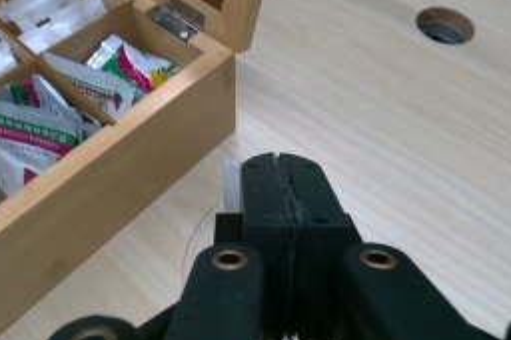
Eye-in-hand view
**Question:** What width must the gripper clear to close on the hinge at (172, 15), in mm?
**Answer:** 19 mm

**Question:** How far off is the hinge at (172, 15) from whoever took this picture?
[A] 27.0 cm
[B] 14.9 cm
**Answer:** A

